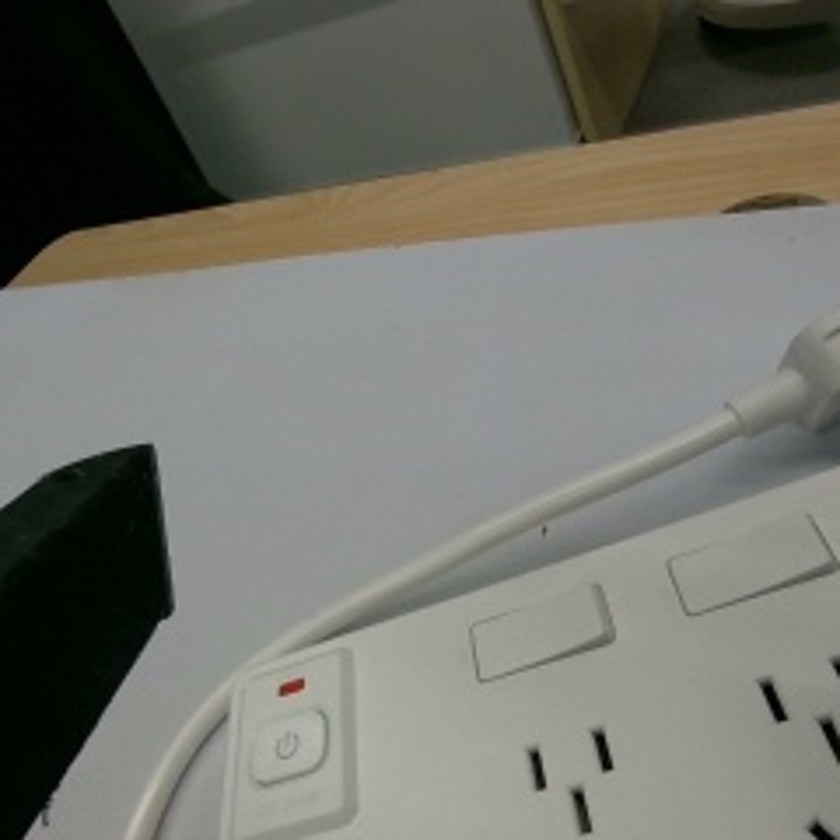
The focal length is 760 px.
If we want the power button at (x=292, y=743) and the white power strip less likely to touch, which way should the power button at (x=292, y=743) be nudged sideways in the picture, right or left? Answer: left
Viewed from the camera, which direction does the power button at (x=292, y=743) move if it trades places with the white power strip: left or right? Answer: right
